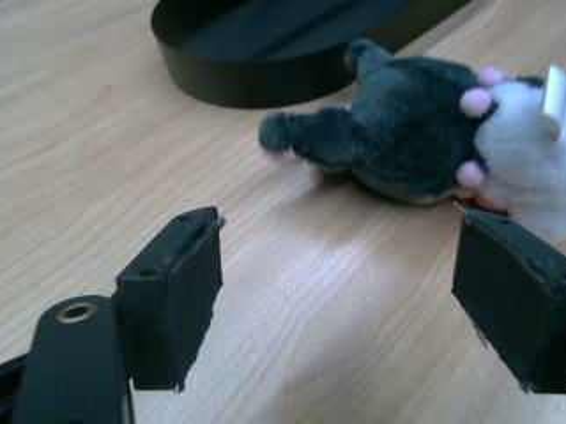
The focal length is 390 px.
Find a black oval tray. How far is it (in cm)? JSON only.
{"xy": [253, 50], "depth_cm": 26.4}
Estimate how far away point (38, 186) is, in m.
0.201
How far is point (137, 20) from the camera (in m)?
0.323
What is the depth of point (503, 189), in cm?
14.4
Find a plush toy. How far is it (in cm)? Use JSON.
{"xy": [446, 131], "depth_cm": 14.2}
